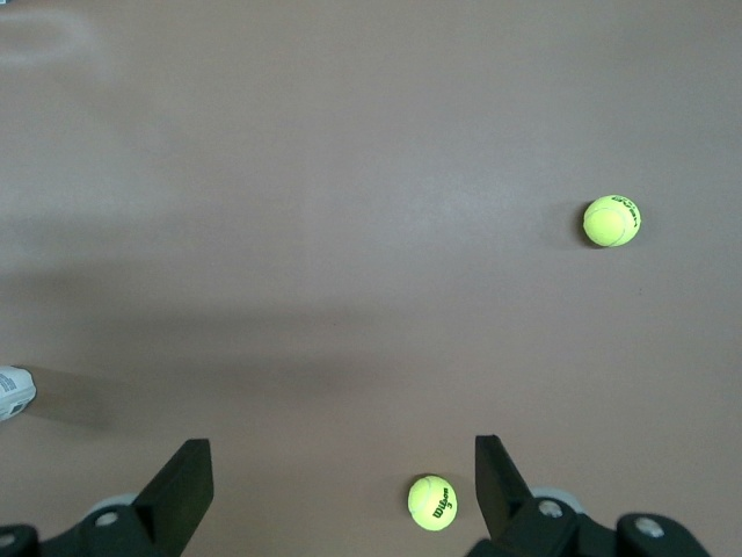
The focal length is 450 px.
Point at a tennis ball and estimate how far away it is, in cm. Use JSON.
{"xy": [431, 501], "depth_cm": 60.2}
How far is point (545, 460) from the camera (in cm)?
64.9
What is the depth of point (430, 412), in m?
0.649
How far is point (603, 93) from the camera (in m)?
0.602
